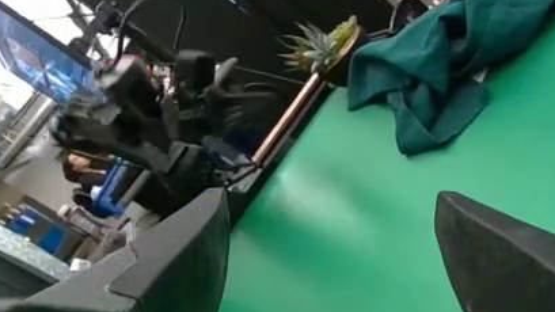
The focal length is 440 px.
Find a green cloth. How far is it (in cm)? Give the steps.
Pixel: (413, 68)
Opposite edges: (388, 105), (552, 0)
Size in the image = sqrt((552 - 388)**2 + (105 - 0)**2) = 195 px
Real size ~ 20.0 cm
Depth = focal length * real size / size in the image = 440 * 20.0 / 195 = 45.1 cm
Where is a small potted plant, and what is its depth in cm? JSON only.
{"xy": [319, 56], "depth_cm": 67.7}
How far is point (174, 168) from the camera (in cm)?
71.5
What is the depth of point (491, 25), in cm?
40.9
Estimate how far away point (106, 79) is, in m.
0.556
